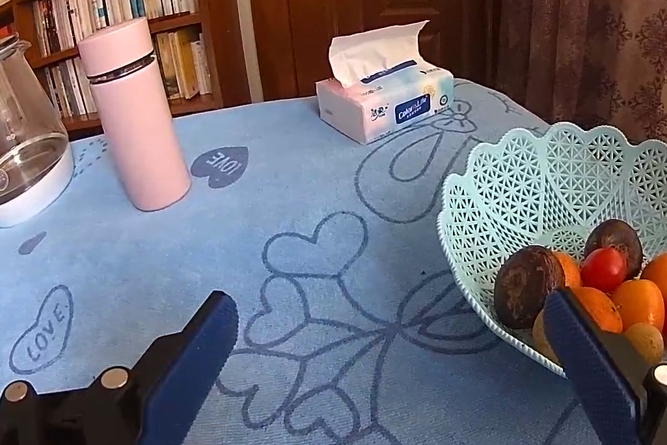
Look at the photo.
Input: Moving at the same steady speed straight from the camera, which could the gripper reach last, the tissue pack at (381, 90) or the brownish round fruit at (533, 272)?
Output: the tissue pack
Input: To move the view from the pale pink cylindrical flask at (118, 57) over to the brownish round fruit at (533, 272), should the frame pan left or right?
Output: right
Input: If the arms must not cross, with one working from the image's left and the other from its right, which object goes to the left arm, the pale pink cylindrical flask at (118, 57) or the brownish round fruit at (533, 272)?
Output: the pale pink cylindrical flask
Input: If a crop mistakenly cut the part of the basket at (526, 189) out of the photo, which half was removed, right or left?
Output: right
Input: The basket at (526, 189) sits toward which compass direction, west or east, if this photo was taken with the camera level and looking north?
Output: east
